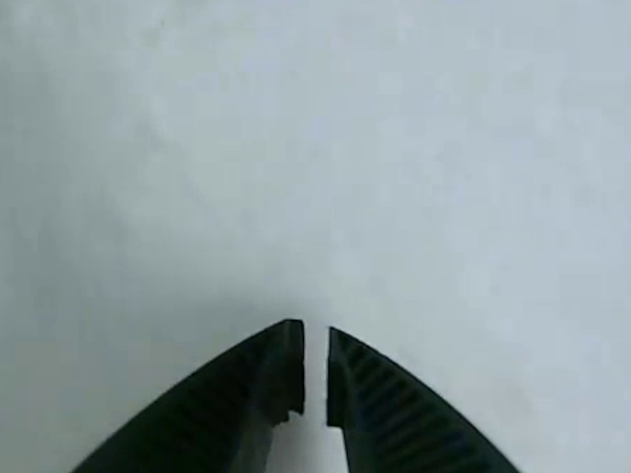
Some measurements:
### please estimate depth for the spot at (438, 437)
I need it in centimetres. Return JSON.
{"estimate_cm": 9.7}

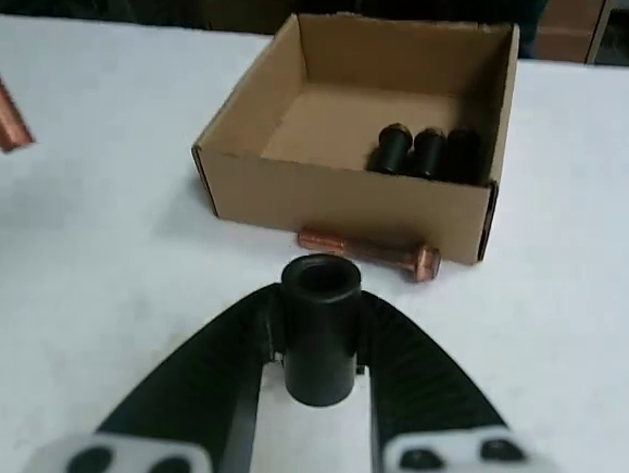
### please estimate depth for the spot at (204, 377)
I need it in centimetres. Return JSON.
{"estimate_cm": 9.6}

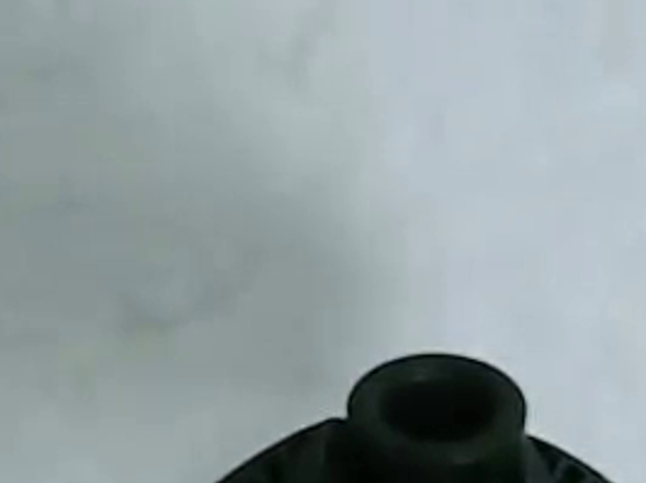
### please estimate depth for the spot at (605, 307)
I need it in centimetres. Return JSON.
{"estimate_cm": 15.6}

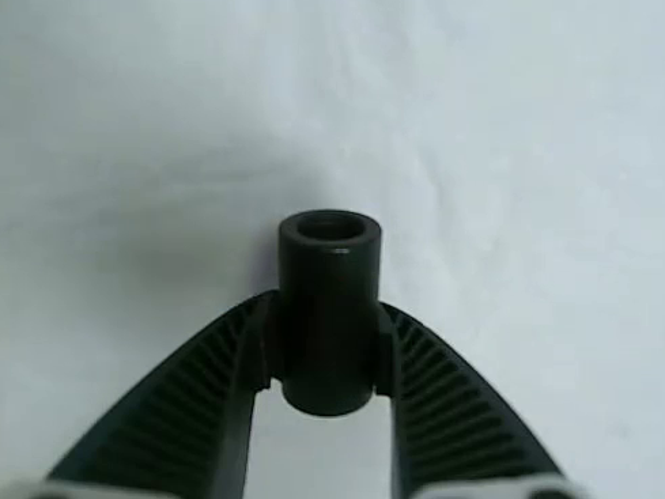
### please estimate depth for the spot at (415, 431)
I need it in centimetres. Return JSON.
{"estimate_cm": 9.2}

